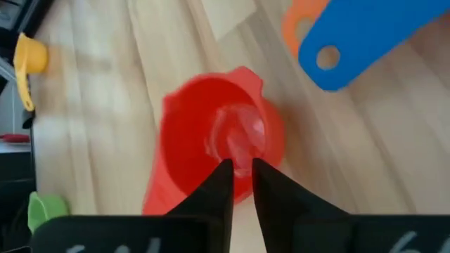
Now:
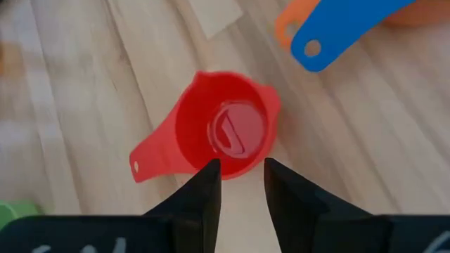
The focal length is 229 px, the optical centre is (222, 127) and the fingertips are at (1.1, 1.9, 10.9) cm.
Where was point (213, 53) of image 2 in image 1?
[220, 55]
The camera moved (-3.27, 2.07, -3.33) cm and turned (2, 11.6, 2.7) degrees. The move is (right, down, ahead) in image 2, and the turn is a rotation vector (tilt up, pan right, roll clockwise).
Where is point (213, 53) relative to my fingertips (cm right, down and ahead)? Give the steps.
In image 1: (220, 55)
Lens distortion: small
With the camera's turn undone = (220, 55) rotated by (-2, -11.6, -2.7) degrees = (170, 63)
Disparity in x = 170 − 213 = -43 px
Pixels from centre = 170 − 222 = -52 px
Depth = (focal length × move right − pixels from centre × move ahead) ÷ disparity = (229 × (-3.27) − (-52) × (-3.33)) ÷ (-43) = (-748.83 − 173.16) ÷ (-43) = -921.99 ÷ (-43) = 21.4 cm
Right of the camera = (x − centre x) × depth ÷ focal length = (213 − 222) × 21.4 ÷ 229 = -0.8 cm
Down from the camera = (y − centre y) × depth ÷ focal length = (53 − 127) × 21.4 ÷ 229 = -6.9 cm
From the fingertips = (right, down, depth) − fingertips = (-0.8, -6.9, 21.4) − (1.1, 1.9, 10.9) = (-1.9, -8.8, 10.5) cm
Between the fingers? no
